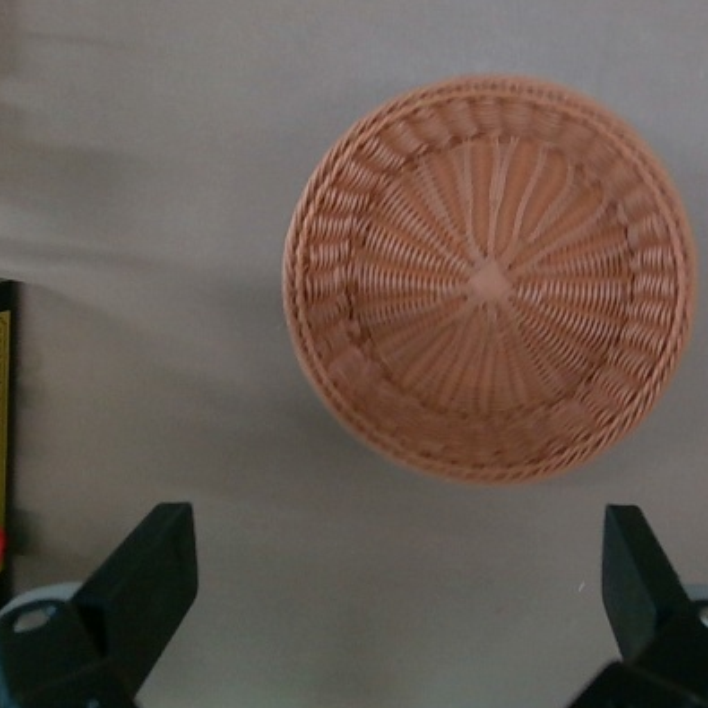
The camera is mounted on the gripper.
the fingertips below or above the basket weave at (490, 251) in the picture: Below.
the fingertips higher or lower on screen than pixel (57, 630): Higher.
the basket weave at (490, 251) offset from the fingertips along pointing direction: 0.375 meters.
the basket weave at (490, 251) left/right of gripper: Right.
